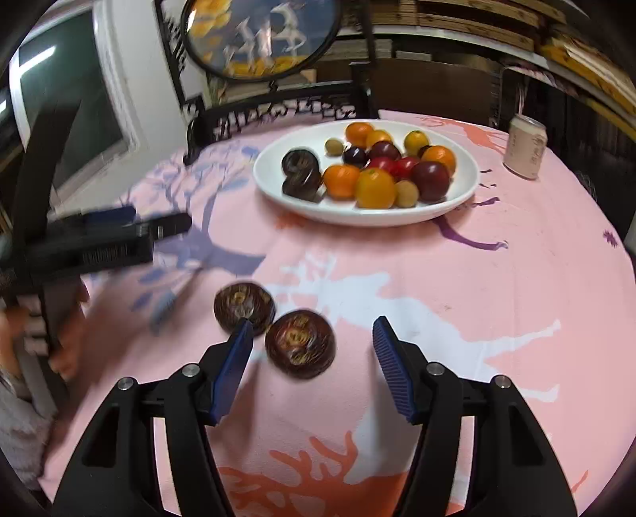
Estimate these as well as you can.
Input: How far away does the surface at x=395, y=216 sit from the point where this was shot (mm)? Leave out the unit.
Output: 168
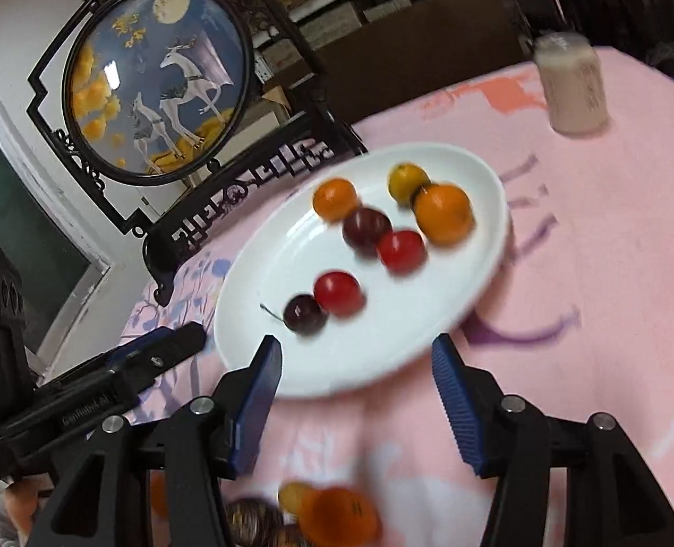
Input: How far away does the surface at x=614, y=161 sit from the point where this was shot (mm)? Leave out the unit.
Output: 180
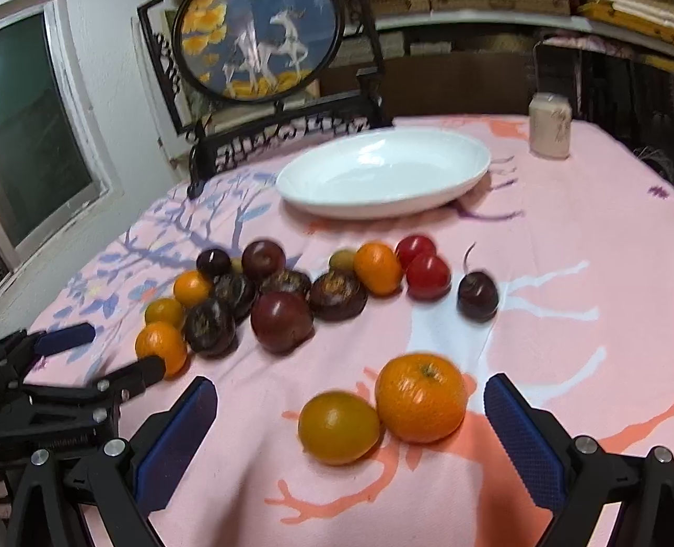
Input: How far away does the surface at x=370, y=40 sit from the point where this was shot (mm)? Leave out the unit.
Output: 461
